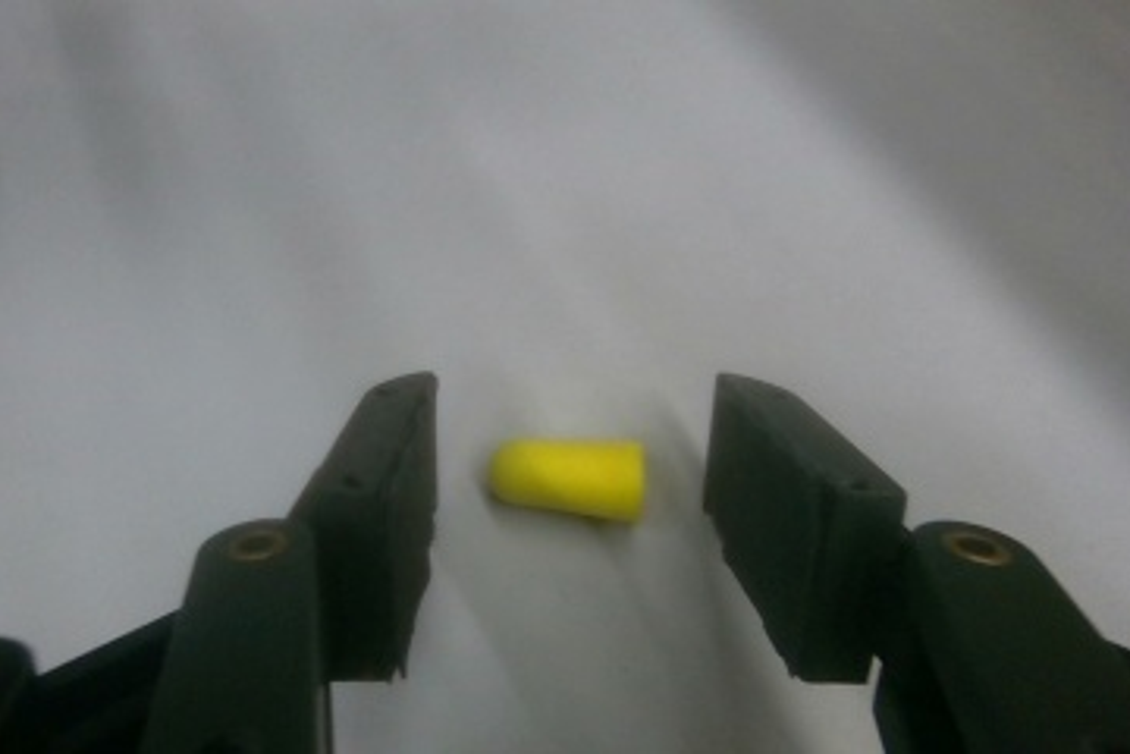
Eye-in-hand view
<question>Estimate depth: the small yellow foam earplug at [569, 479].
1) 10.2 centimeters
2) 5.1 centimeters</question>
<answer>1) 10.2 centimeters</answer>
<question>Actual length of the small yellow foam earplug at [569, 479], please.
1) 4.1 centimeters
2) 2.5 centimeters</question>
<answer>2) 2.5 centimeters</answer>
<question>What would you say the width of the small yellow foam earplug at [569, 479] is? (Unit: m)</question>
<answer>0.011 meters</answer>
